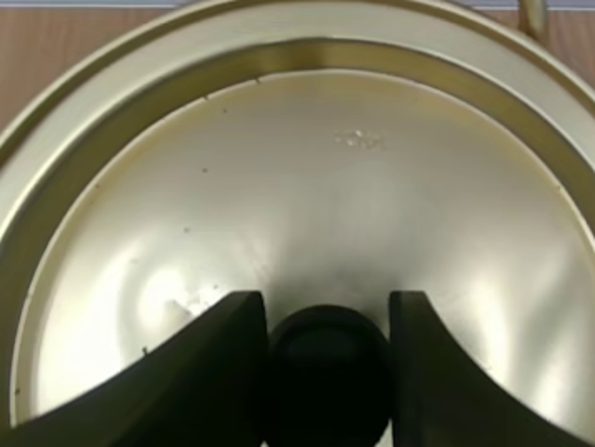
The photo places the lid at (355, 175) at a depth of 14 cm.
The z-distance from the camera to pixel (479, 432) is 7 cm.
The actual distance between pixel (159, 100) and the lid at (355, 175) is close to 4 cm.
